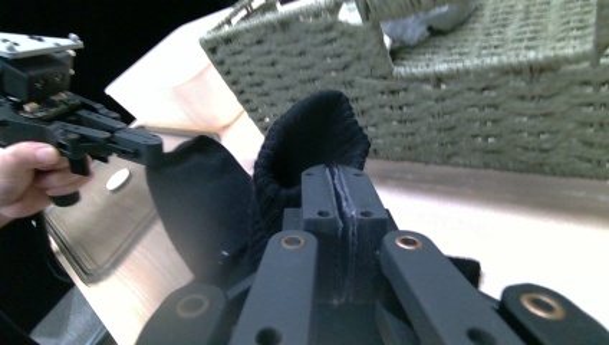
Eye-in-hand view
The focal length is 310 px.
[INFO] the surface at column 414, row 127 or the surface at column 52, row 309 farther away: the surface at column 52, row 309
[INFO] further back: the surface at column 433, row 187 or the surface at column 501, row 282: the surface at column 433, row 187
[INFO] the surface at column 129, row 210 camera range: 361 millimetres
